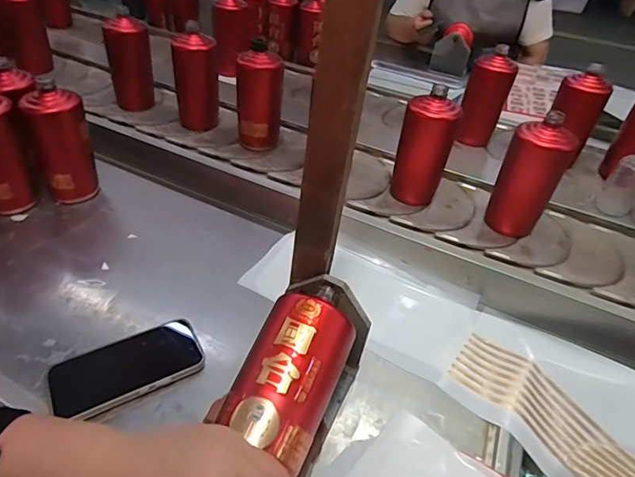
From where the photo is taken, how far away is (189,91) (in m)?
0.822

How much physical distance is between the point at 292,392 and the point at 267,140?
568mm

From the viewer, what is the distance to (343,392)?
0.503 meters

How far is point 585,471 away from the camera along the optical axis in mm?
496

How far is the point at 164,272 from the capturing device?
616mm

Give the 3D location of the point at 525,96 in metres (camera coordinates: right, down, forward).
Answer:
(0.543, -0.372, 1.173)

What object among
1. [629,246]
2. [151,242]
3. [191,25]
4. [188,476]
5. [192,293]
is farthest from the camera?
[191,25]

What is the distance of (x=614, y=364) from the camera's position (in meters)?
0.589

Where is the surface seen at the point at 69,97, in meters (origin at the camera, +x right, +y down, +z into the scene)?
(-0.367, -0.208, 0.639)

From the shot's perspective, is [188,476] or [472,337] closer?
[188,476]

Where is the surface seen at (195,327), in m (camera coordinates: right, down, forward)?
(-0.150, 0.108, 0.546)

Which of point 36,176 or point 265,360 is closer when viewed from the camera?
point 265,360

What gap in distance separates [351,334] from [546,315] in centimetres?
35.9

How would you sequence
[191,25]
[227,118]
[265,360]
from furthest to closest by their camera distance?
[227,118] > [191,25] > [265,360]

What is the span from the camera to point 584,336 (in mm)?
631

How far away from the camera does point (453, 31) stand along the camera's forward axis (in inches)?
46.39

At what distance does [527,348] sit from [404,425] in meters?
0.232

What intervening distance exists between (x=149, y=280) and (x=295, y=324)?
29.1 centimetres

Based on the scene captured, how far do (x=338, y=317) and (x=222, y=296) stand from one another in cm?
22.4

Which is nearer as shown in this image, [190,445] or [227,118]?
[190,445]

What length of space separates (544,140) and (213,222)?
0.496 metres

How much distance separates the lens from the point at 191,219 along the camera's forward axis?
26.62 inches

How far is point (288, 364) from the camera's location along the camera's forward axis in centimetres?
38.4
